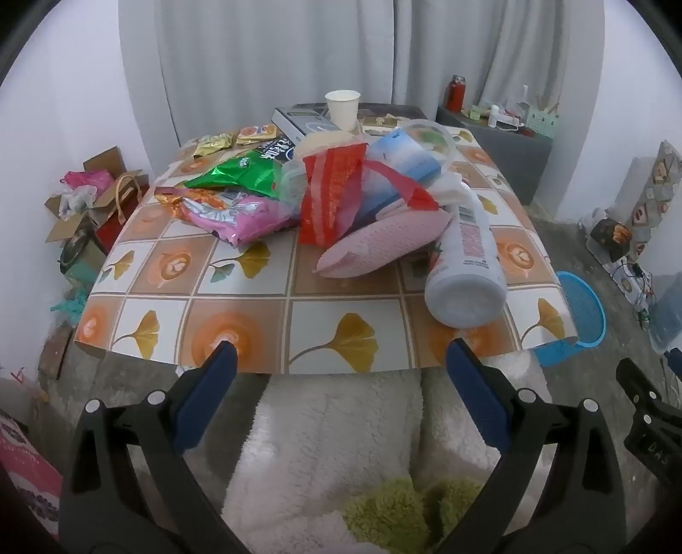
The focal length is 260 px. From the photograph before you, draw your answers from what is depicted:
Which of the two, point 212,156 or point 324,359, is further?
point 212,156

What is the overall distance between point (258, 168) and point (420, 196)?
0.232m

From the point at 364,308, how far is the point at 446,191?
12.3 centimetres

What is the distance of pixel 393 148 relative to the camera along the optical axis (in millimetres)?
262

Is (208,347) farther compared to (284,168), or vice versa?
(284,168)

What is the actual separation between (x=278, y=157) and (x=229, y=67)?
3.431ft

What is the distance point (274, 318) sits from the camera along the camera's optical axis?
0.218 meters

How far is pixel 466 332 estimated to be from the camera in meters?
0.203

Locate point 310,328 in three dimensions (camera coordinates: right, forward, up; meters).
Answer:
(-0.026, 0.212, -0.047)

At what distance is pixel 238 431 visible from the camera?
0.169m

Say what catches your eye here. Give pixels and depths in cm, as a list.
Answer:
- pink snack wrapper (238, 217): 25.2 cm
- table (264, 315): 22.0 cm
- green snack bag (238, 174): 32.6 cm
- white yogurt bottle (469, 272): 16.4 cm
- red plastic bag (336, 191): 22.6 cm
- paper cup (343, 108): 47.5 cm

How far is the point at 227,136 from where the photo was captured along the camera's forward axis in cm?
50.9

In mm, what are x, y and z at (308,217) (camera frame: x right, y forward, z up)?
(-33, 245, 51)

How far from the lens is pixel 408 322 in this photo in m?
0.213

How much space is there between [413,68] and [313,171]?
1092 mm

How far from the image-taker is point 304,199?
243 mm

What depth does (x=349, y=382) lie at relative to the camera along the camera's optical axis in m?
0.185

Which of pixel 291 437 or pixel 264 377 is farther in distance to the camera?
pixel 264 377
